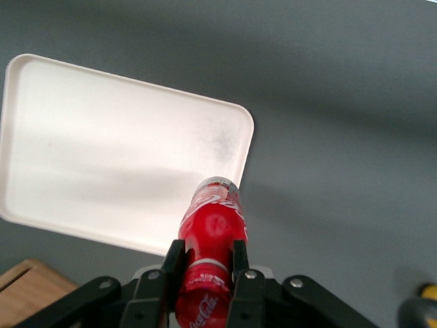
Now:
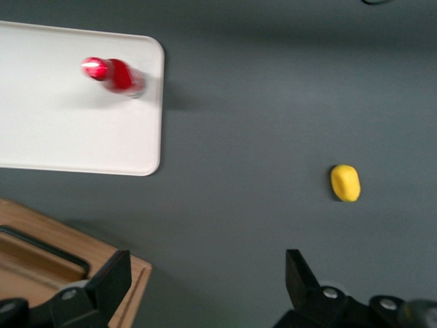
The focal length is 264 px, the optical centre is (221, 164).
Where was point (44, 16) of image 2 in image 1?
[122, 64]
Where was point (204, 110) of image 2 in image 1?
[287, 198]
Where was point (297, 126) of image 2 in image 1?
[393, 231]
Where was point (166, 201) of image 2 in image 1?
hidden
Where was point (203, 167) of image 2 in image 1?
[271, 262]
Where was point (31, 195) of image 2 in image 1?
[66, 262]
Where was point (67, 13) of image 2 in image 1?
[149, 64]
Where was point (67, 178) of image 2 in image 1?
[110, 249]
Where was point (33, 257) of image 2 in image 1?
out of view
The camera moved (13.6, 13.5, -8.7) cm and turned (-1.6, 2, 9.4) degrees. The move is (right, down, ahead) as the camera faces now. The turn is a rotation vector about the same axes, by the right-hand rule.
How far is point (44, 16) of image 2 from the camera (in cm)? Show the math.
In image 1: (122, 64)
Lens distortion: small
Corrected for the turn = (122, 64) rotated by (1.6, -2, -9.4) degrees = (94, 73)
Disparity in y = 73 - 16 = 57 px
Pixels from centre = 73 - 164 = -91 px
Depth = (focal length * move down - pixels from centre * move ahead) / disparity = (264 * 13.5 - (-91) * (-8.7)) / 57 = (3564 - 791.7) / 57 = 2772.3 / 57 = 48.6 cm
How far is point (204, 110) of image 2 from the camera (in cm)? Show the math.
In image 1: (287, 198)
Lens distortion: small
Corrected for the turn = (287, 198) rotated by (1.6, -2, -9.4) degrees = (281, 180)
Disparity in x = 281 - 204 = 77 px
Pixels from centre = 281 - 221 = 60 px
Depth = (focal length * move right - pixels from centre * move ahead) / disparity = (264 * 13.6 - 60 * (-8.7)) / 77 = (3590.4 - (-522)) / 77 = 4112.4 / 77 = 53.4 cm
